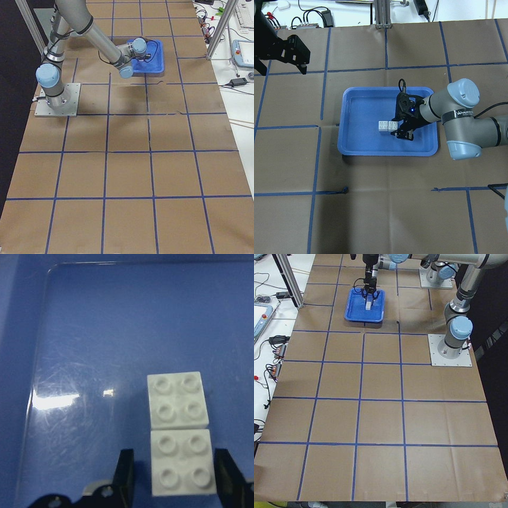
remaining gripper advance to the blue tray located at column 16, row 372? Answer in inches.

0.6 in

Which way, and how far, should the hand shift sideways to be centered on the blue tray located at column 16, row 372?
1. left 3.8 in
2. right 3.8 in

1. left 3.8 in

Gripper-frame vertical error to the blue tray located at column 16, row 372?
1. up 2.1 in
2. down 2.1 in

1. up 2.1 in

